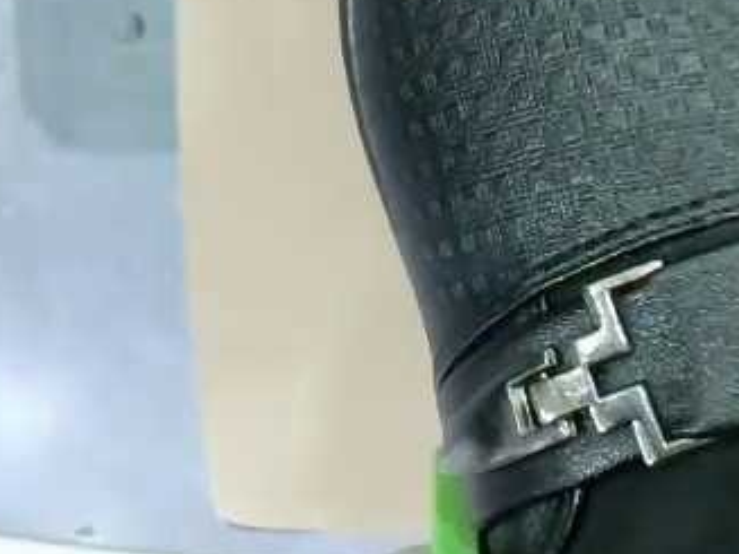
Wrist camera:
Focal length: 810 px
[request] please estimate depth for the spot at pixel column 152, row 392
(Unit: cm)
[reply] 141.4
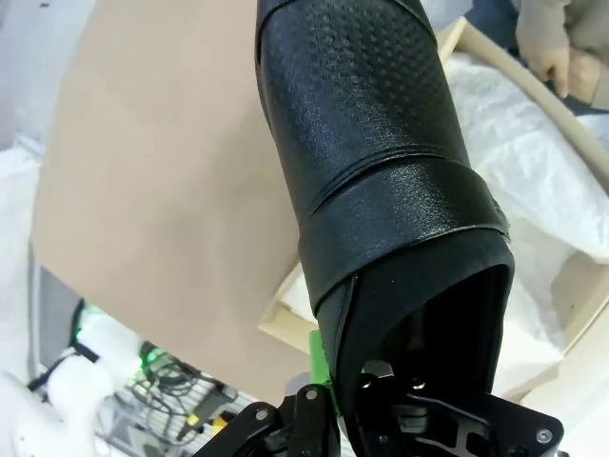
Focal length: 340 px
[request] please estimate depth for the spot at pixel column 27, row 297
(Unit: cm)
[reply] 155.1
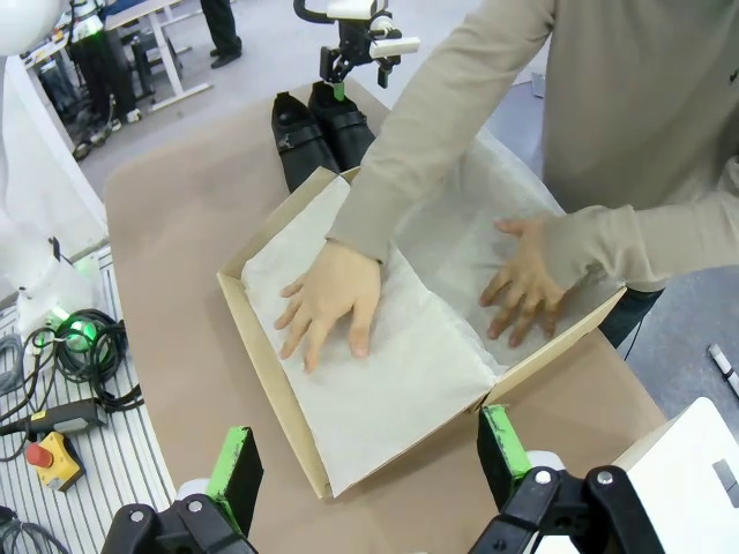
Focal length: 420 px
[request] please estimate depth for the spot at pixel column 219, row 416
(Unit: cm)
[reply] 51.3
